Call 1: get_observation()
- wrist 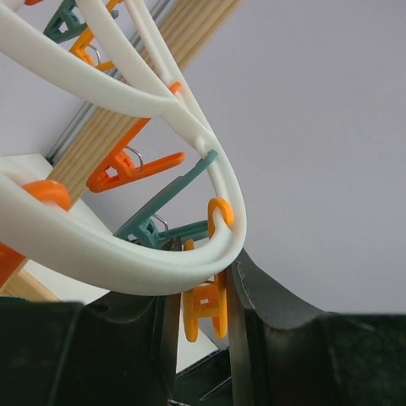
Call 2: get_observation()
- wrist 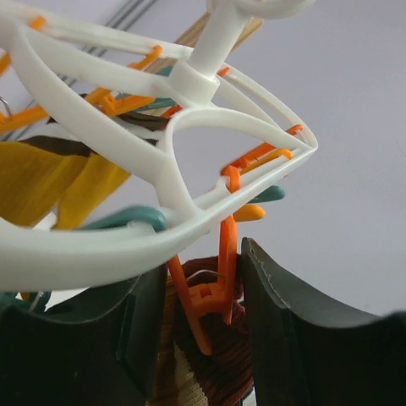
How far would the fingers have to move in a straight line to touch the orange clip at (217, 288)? 23 mm.
